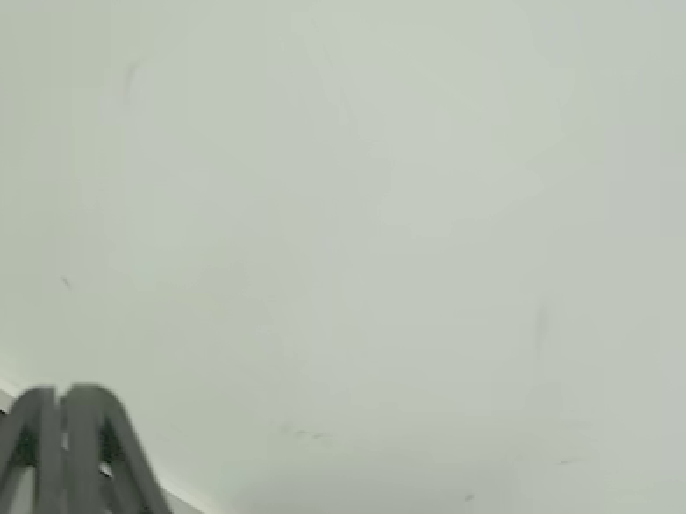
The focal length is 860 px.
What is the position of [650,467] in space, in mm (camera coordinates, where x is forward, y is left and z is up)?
(962, -290, -210)

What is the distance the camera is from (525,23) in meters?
0.697

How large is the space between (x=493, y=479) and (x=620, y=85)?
40.2cm

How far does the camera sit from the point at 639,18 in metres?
0.716

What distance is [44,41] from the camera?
61.4 cm

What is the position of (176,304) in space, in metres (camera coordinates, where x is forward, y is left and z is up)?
(0.751, 0.140, -0.040)

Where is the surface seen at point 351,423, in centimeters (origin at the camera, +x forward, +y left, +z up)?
(86.1, -0.9, -16.0)

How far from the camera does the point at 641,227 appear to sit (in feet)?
2.654

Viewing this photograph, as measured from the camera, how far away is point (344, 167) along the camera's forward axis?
723 mm

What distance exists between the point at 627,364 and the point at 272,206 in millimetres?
368

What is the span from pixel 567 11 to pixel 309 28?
178mm

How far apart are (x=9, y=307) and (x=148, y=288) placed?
0.124 m

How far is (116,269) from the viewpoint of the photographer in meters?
0.722

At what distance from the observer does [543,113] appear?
0.736 metres

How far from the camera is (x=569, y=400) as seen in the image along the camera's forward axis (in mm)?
895

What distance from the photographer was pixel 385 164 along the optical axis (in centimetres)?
72.9
